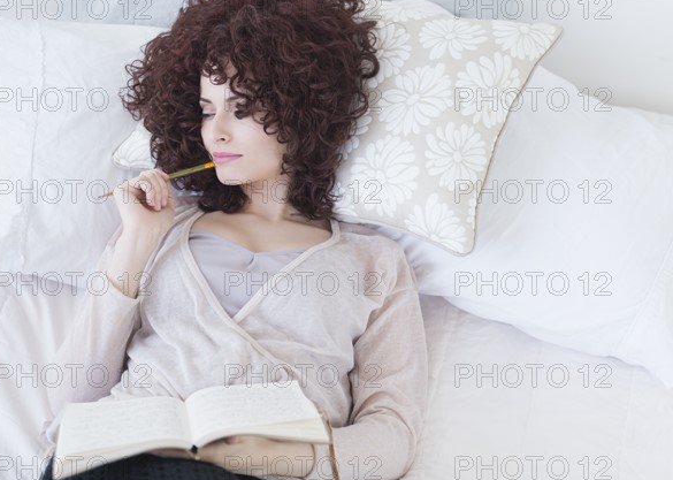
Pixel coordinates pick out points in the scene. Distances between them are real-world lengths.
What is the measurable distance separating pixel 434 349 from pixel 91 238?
59cm

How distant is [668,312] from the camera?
1231 mm

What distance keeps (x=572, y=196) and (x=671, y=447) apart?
42 centimetres

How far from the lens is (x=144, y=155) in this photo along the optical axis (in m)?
1.26

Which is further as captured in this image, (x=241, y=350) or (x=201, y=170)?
(x=201, y=170)

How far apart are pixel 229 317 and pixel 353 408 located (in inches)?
9.3

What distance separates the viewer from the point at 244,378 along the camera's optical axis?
1077 millimetres

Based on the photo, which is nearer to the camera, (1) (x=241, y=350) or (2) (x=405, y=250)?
(1) (x=241, y=350)

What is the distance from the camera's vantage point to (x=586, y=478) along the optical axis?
3.67 ft

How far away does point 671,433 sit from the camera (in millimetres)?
1180

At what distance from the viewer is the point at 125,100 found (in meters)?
1.30

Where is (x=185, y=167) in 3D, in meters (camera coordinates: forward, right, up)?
(1.29, -0.25, 0.12)

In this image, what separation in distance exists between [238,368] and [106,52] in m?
0.61

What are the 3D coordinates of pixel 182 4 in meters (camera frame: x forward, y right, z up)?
(1.41, -0.28, 0.43)

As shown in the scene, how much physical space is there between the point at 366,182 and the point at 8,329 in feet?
1.98

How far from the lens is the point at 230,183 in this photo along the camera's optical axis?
47.2 inches

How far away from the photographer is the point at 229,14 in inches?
46.9

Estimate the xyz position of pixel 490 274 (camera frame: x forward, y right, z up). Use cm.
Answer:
(131, 26, -6)

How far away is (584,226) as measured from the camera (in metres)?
1.26

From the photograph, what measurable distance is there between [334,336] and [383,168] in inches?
10.9

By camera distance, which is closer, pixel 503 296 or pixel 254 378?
pixel 254 378
